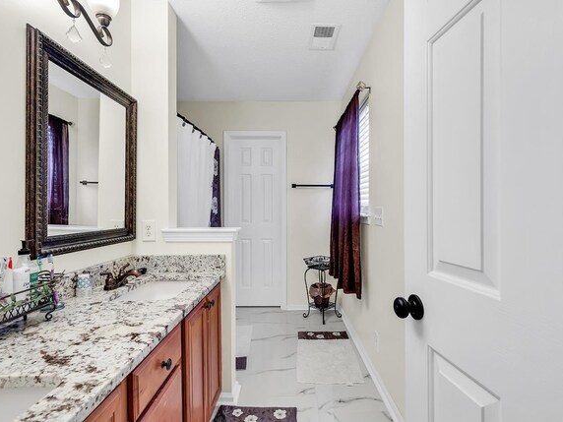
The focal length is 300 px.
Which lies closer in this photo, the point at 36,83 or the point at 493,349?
the point at 493,349

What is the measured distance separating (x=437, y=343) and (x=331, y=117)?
3288mm

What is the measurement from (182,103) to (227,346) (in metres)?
2.92

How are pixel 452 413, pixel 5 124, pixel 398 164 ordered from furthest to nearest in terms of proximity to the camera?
pixel 398 164 > pixel 5 124 > pixel 452 413

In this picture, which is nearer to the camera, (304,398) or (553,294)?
(553,294)

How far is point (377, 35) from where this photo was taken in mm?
2067

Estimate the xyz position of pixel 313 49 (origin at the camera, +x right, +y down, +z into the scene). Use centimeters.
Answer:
(26, -128, 238)

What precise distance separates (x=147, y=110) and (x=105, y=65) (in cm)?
47

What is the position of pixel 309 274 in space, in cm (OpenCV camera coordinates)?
(35, 78, 365)

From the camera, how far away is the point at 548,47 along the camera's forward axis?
0.44m

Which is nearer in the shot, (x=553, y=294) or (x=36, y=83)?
(x=553, y=294)

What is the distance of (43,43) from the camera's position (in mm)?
1206

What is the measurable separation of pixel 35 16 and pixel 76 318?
1.18 meters

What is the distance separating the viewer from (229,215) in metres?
3.72

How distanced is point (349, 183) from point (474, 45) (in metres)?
1.90

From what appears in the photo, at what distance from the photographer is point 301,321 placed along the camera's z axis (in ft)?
10.8

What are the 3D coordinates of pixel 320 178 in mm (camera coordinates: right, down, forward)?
(477, -396, 3645)

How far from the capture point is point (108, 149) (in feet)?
5.33

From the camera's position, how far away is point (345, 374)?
2226 mm

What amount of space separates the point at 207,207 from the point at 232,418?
1.73 m

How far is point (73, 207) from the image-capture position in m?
1.41

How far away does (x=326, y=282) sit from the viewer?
3.63 meters

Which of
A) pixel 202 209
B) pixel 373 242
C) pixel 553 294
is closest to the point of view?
pixel 553 294
